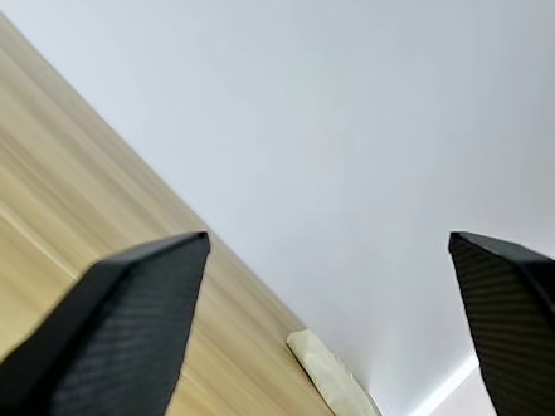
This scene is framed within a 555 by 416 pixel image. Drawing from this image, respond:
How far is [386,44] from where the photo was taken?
0.616m

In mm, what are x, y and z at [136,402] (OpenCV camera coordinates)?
(-27, 38, 75)

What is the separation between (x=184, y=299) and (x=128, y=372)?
0.076 ft

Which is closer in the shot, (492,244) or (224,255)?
(492,244)

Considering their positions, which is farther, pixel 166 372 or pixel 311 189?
pixel 311 189

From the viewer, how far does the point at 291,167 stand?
25.54 inches

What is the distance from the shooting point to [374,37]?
0.610 metres

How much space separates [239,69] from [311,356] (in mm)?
442

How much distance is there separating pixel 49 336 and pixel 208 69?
22.81 inches

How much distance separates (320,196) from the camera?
26.29 inches

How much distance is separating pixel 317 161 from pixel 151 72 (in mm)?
293

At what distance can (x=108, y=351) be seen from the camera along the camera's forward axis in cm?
6.7

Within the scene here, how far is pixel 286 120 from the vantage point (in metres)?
0.627

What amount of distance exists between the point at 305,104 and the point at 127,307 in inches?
23.15

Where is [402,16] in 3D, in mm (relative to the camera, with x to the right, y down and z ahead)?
(200, -307, 609)

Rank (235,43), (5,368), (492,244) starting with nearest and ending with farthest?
(5,368) → (492,244) → (235,43)

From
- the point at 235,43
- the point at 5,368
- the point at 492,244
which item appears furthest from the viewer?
the point at 235,43

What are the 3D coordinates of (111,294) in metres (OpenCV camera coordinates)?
(-0.029, 0.015, 0.068)

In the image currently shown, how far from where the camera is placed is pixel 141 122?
0.598m

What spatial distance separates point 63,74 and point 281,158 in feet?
1.120

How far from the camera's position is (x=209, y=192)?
64.1cm

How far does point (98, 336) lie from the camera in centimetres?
6.5

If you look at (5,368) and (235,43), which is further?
(235,43)
